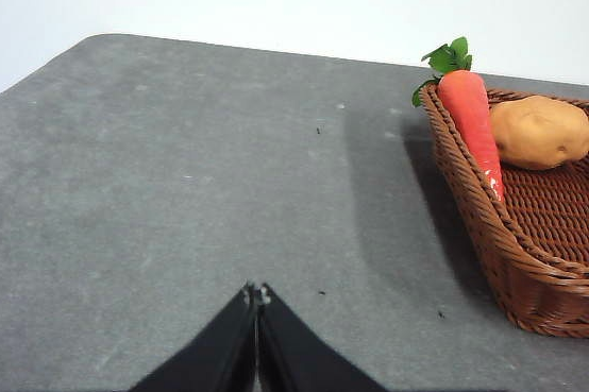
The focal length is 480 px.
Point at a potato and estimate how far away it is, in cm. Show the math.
Position in the image: (540, 133)
Edges: (539, 96), (539, 169)
Span in the image = 169 - 96 = 73 px
True span: about 6.5 cm
Depth = focal length * true span / span in the image = 480 * 6.5 / 73 = 42.7 cm
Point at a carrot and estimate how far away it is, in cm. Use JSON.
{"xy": [463, 95], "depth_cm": 42.4}
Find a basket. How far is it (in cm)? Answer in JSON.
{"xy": [536, 291], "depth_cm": 26.0}
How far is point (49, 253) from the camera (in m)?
0.313
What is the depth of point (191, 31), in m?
0.719
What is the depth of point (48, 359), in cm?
24.6
